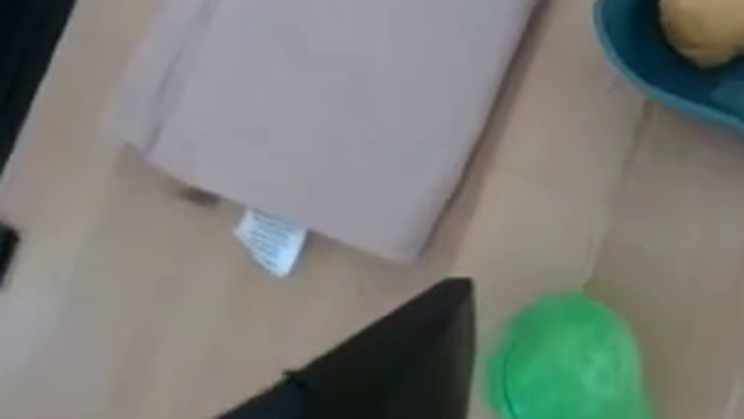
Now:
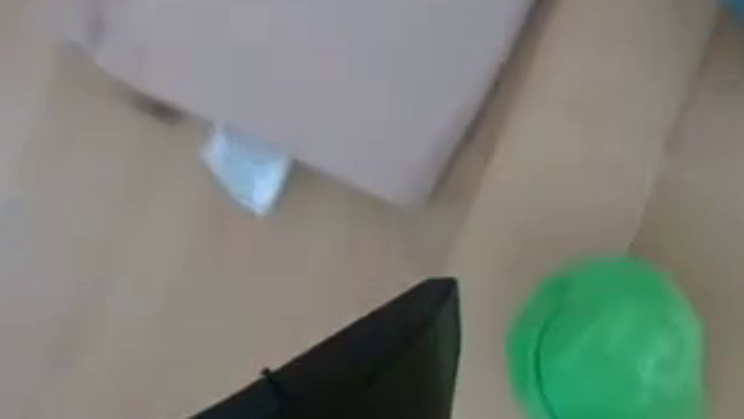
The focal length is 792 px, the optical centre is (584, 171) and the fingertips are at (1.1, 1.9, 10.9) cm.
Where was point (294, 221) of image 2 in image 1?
[311, 283]
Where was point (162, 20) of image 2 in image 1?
[204, 124]
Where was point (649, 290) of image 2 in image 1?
[589, 316]
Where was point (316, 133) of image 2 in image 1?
[324, 201]
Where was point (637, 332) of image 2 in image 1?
[580, 349]
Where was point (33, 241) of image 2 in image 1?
[97, 312]
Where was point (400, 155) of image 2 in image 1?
[391, 217]
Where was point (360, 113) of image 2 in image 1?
[361, 189]
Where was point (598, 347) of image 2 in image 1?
[551, 364]
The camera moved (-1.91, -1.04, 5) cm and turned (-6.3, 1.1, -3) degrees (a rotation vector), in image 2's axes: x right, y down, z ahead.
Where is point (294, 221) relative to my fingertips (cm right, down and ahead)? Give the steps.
Same point in image 1: (311, 283)
Lens distortion: small
With the camera's turn undone = (311, 283) rotated by (6.3, -1.1, 3) degrees = (293, 181)
Disparity in y = 181 - 221 = -40 px
Pixels from centre = 181 - 171 = 10 px
Depth = (focal length * move down - pixels from centre * move ahead) / disparity = (792 * (-1.04) - 10 * 5) / (-40) = (-823.68 - 50) / (-40) = -873.68 / (-40) = 21.8 cm
Right of the camera = (x - centre x) * depth / focal length = (294 - 584) * 21.8 / 792 = -8.0 cm
Down from the camera = (y - centre y) * depth / focal length = (221 - 171) * 21.8 / 792 = 1.4 cm
Offset = (right, down, depth) - fingertips = (-8.0, 1.4, 21.8) - (1.1, 1.9, 10.9) = (-9.1, -0.5, 10.9) cm
Between the fingers? no
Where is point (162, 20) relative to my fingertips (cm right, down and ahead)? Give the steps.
Same point in image 1: (204, 124)
Lens distortion: small
With the camera's turn undone = (204, 124) rotated by (6.3, -1.1, 3) degrees = (185, 14)
Disparity in x = 185 - 162 = 23 px
Pixels from centre = 185 - 584 = -399 px
Depth = (focal length * move right - pixels from centre * move ahead) / disparity = (792 * (-1.91) - (-399) * 5) / 23 = (-1512.72 - (-1995)) / 23 = 482.28 / 23 = 21.0 cm
Right of the camera ~ -11.3 cm
Down from the camera ~ -4.0 cm
Offset = (right, down, depth) - fingertips = (-11.3, -4.0, 21.0) - (1.1, 1.9, 10.9) = (-12.4, -5.9, 10.1) cm
Between the fingers? no
